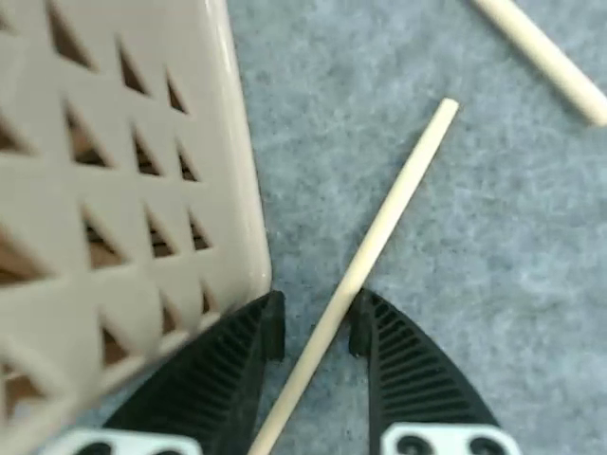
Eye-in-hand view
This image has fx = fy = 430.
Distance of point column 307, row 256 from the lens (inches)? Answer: 4.8 inches
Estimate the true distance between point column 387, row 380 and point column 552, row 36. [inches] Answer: 3.6 inches
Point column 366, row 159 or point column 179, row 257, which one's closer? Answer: Point column 179, row 257
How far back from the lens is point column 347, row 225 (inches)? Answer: 4.7 inches
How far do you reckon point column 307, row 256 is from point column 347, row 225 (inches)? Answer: 0.6 inches
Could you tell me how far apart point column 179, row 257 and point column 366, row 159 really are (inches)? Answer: 2.2 inches
